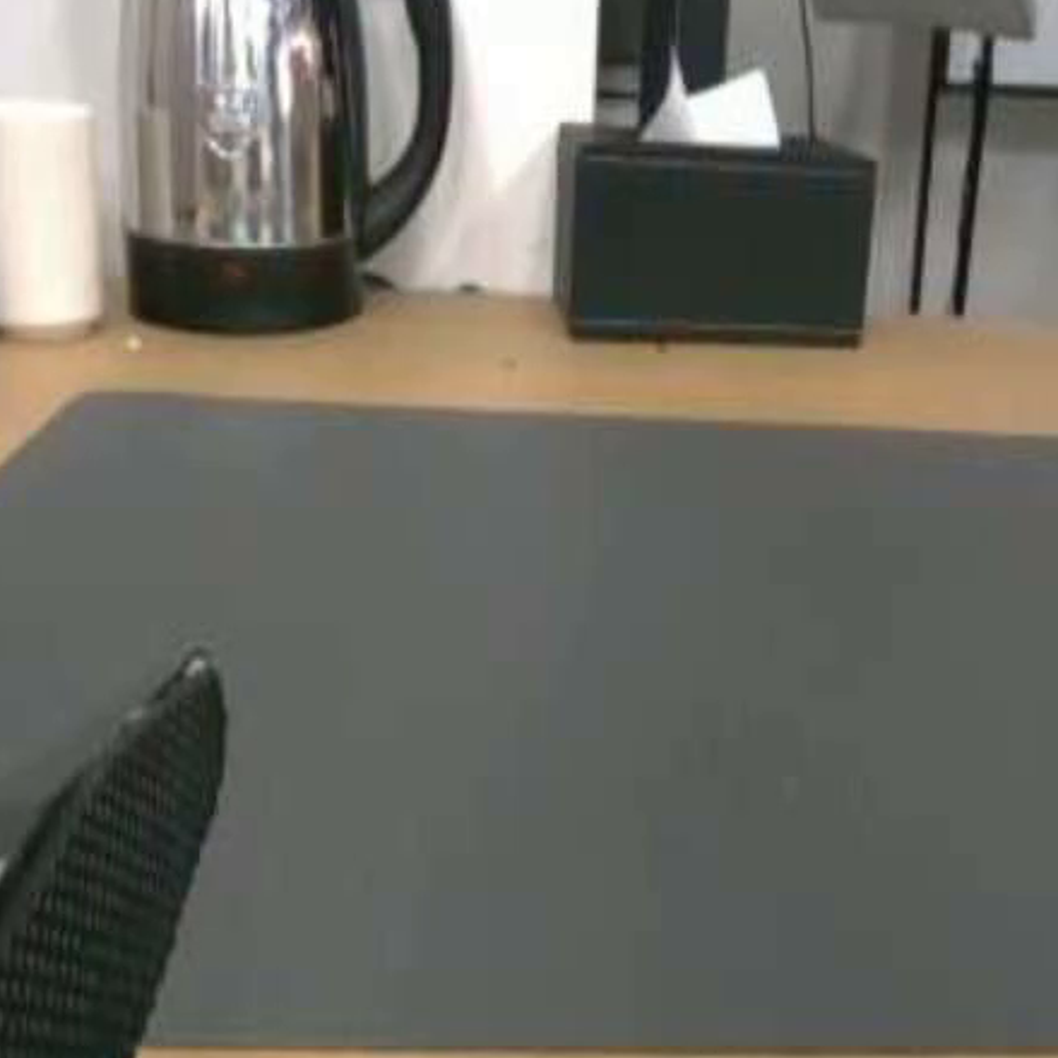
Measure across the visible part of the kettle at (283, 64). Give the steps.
True size: about 19.9 cm
Endpoints: (123, 64), (450, 64)
Size in pixels = 450 - 123 = 327 px
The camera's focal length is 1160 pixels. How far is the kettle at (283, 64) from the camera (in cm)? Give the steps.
Distance = focal length * true size / size in pixels = 1160 * 19.9 / 327 = 70.6 cm
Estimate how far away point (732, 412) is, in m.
0.63
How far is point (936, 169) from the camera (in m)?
2.69
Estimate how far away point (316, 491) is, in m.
0.50
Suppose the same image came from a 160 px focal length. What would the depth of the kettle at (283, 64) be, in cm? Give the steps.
Distance = focal length * true size / size in pixels = 160 * 19.9 / 327 = 9.7 cm
